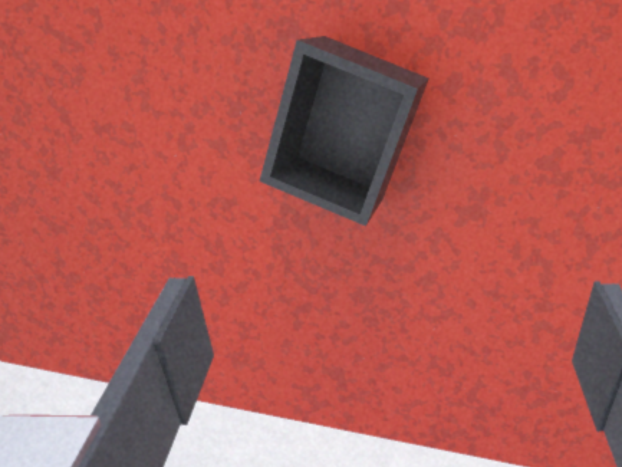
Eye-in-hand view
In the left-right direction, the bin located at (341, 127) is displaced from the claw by 4.6 cm left.
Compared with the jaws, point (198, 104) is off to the left.
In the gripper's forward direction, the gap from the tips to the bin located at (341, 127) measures 33.1 cm.
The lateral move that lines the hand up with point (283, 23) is 9.1 cm left.
